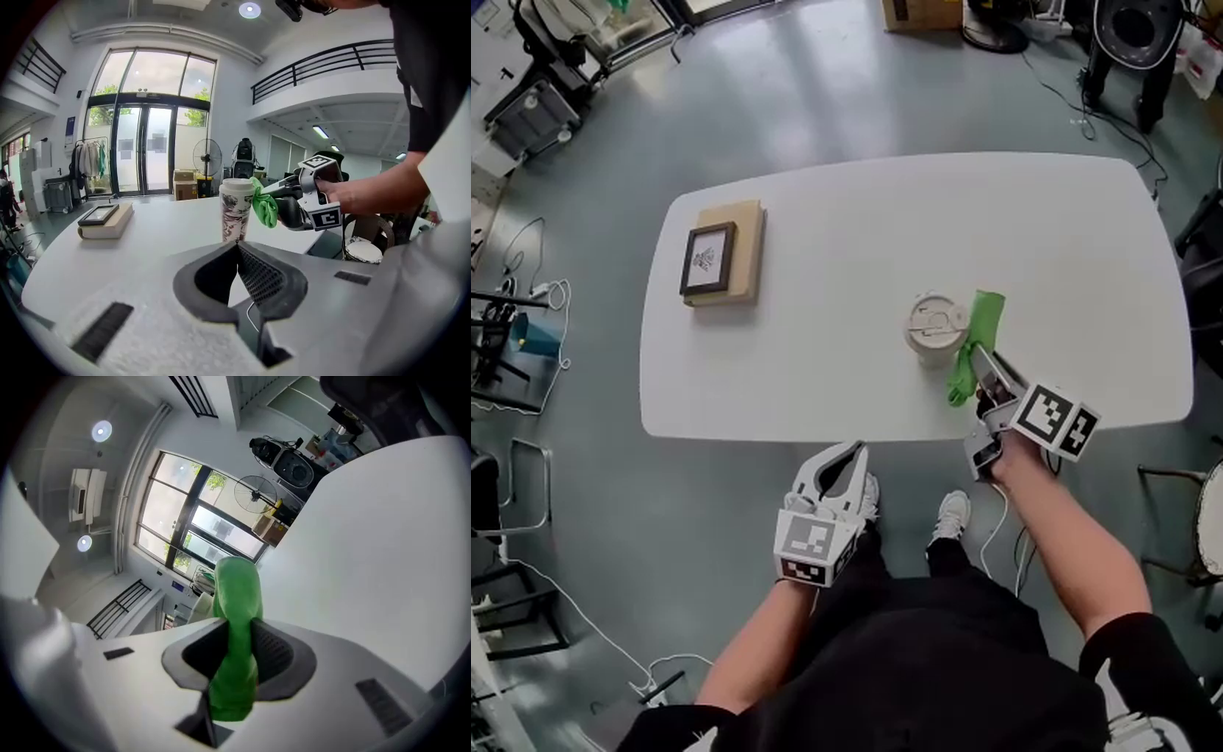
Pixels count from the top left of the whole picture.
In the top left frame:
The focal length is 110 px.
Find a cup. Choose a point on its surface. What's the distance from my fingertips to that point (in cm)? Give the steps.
Where the fingertips would meet: at (243, 237), depth ≈ 11.0 cm
Cup: at (236, 209), depth ≈ 25.1 cm
Forward = object depth - fingertip depth = 25.1 - 11.0 = 14.1 cm
Right of the fingertips ≈ -0.7 cm
Down from the fingertips ≈ -0.1 cm
Total distance = √(forward² + right² + down²) = √(14.1² + (-0.7)² + (-0.1)²) = 14.1 cm
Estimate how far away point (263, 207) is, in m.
0.24
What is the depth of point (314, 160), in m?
0.22
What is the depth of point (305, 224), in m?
0.20
